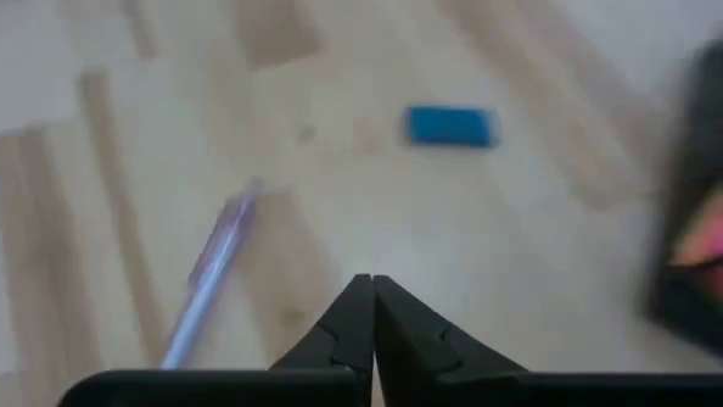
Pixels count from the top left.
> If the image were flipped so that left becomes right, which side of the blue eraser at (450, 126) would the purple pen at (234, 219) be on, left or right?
right
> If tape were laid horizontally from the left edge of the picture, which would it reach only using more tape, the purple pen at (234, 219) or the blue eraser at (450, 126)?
the blue eraser
